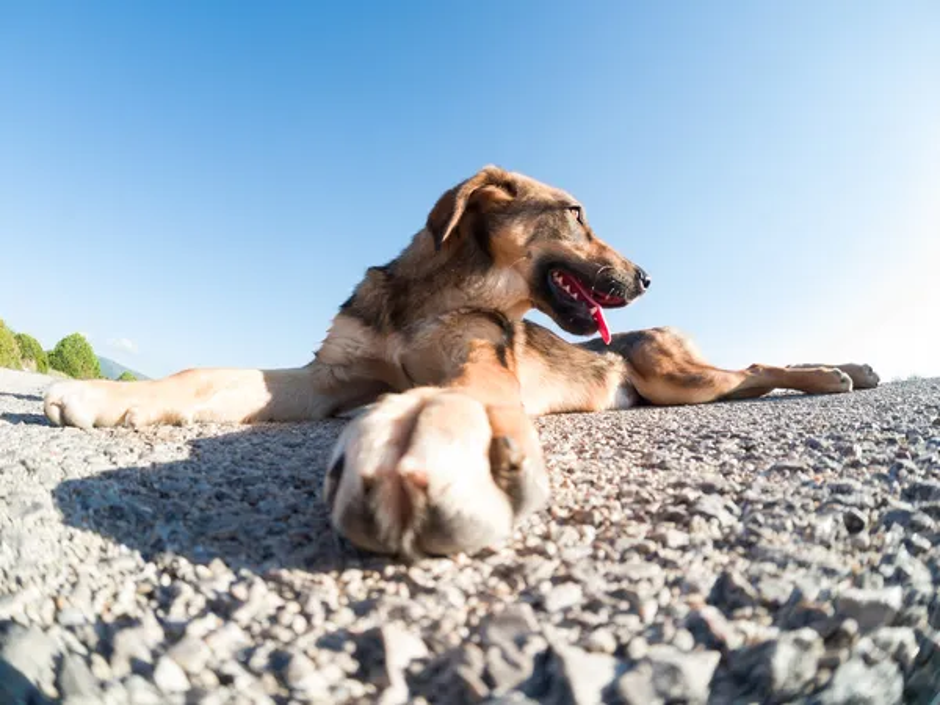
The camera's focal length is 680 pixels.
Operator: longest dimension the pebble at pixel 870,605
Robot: In real life, the pebble at pixel 870,605 is about 0.6 inches long.
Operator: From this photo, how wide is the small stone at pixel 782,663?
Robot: The width across the small stone at pixel 782,663 works out to 0.5 inches.
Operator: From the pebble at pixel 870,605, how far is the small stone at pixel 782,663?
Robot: Straight-line distance, the pebble at pixel 870,605 to the small stone at pixel 782,663: 1.4 inches.
